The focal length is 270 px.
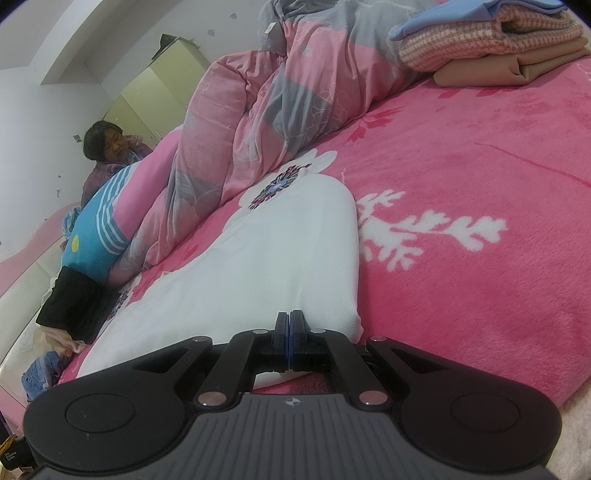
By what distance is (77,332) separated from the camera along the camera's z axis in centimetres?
60.0

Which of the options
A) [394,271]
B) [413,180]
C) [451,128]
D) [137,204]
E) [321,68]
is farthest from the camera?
[137,204]

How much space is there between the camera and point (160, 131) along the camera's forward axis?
1.991 meters

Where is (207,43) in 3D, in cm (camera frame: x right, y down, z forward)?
(-81.1, -199.2, 196.0)

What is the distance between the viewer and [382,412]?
0.175 feet

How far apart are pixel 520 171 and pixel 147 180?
2.614 ft

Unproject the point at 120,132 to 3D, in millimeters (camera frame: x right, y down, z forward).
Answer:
(-817, -571, 1030)

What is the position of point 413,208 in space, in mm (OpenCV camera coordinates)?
(81, -30, 170)

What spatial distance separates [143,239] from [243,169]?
13.57 inches

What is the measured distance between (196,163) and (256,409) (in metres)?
0.647

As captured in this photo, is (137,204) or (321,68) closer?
(321,68)

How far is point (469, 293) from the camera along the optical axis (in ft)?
0.329

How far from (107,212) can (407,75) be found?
855 millimetres

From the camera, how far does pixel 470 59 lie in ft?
0.817

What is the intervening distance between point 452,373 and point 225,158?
25.58 inches

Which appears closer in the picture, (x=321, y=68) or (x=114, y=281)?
(x=321, y=68)

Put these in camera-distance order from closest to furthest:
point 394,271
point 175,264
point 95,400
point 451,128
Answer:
point 95,400 < point 394,271 < point 451,128 < point 175,264

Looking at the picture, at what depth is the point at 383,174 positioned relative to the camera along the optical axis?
23.8cm

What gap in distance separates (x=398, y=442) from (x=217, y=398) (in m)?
0.041

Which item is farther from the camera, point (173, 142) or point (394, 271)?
point (173, 142)

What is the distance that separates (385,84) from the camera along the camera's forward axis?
468 millimetres

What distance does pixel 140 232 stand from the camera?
678mm

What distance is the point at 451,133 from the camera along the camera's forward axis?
0.224 meters
